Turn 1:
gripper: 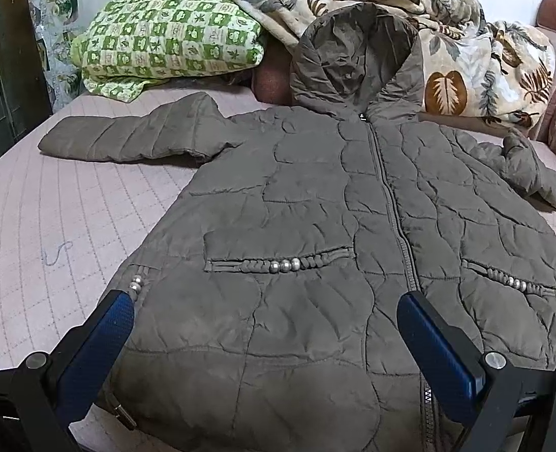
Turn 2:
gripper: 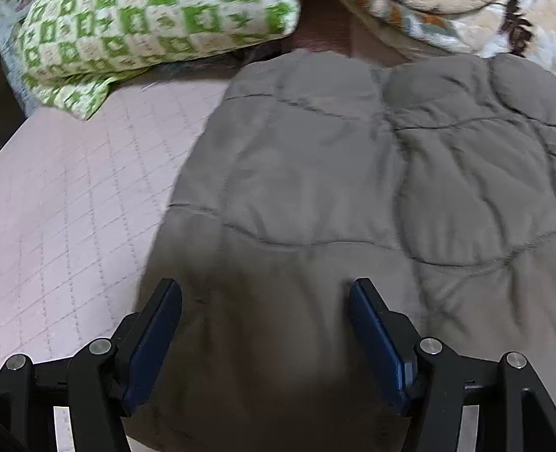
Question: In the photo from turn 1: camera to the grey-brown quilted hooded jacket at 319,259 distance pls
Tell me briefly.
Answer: 28.5 cm or so.

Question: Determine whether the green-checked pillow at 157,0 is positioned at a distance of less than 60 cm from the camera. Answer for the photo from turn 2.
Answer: yes

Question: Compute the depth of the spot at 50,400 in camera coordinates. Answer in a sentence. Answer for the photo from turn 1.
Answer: The depth is 5.3 cm.

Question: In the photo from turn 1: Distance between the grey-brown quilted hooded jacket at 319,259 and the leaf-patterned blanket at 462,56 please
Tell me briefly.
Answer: Straight line: 68.6 cm.

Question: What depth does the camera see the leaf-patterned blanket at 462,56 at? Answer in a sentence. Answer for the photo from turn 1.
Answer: The depth is 59.3 cm.

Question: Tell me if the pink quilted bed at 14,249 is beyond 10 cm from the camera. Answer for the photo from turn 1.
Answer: yes

